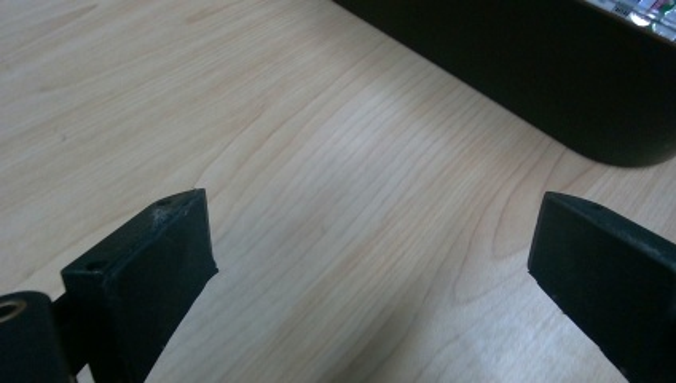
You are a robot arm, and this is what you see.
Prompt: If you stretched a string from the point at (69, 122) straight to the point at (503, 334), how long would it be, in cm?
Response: Estimated: 23.0 cm.

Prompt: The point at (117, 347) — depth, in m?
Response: Somewhere near 0.060 m.

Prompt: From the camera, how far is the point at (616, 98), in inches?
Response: It's roughly 5.8 in from the lens.

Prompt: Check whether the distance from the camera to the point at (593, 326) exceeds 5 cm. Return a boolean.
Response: true

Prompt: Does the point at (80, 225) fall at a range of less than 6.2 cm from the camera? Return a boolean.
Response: false

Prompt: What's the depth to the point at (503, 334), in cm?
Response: Looks like 13.5 cm.

